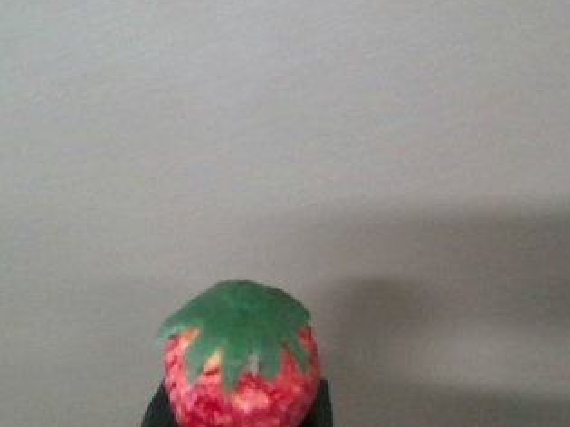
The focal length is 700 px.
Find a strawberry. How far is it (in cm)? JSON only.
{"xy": [243, 375], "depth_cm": 13.7}
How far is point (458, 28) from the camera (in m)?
0.183
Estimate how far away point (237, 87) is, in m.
0.193
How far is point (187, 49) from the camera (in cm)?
19.5
